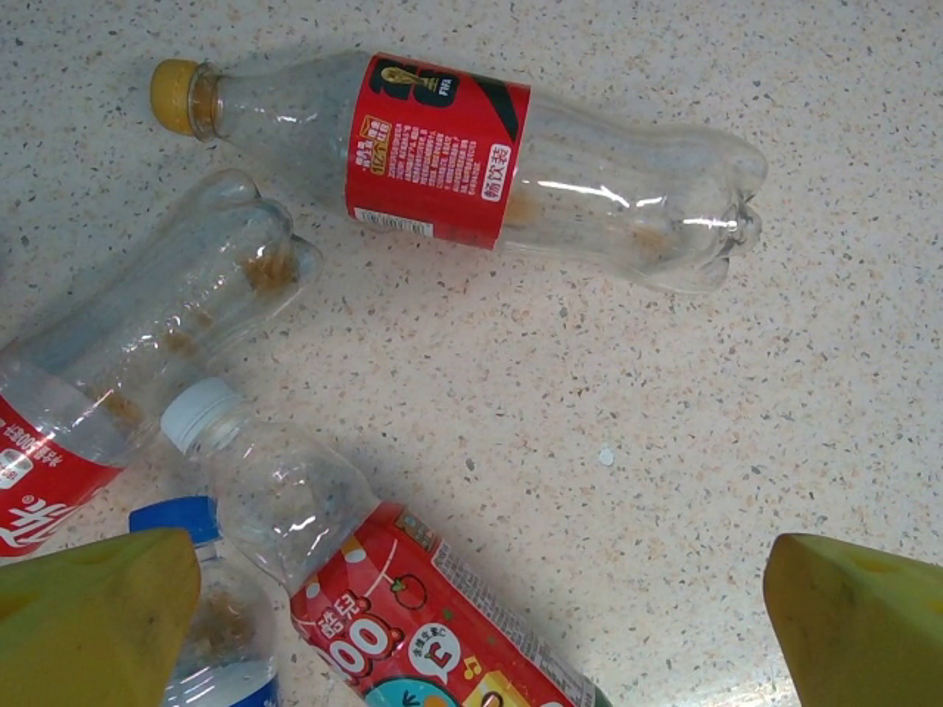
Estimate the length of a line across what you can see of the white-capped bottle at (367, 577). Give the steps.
Actual size ≈ 5.6 cm
Edge pixels: (307, 641), (421, 523)
Size in the image = √((421 - 307)² + (641 - 523)²) = 164 px
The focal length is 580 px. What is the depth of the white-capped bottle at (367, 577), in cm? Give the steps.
Distance from the camera = focal length · actual size / size in the image = 580 · 5.6 / 164 = 19.8 cm
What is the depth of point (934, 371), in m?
0.29
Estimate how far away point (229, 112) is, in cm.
23.9
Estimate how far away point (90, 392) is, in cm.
20.5
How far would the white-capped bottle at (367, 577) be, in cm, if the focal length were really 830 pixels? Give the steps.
Distance from the camera = focal length · actual size / size in the image = 830 · 5.6 / 164 = 28.3 cm
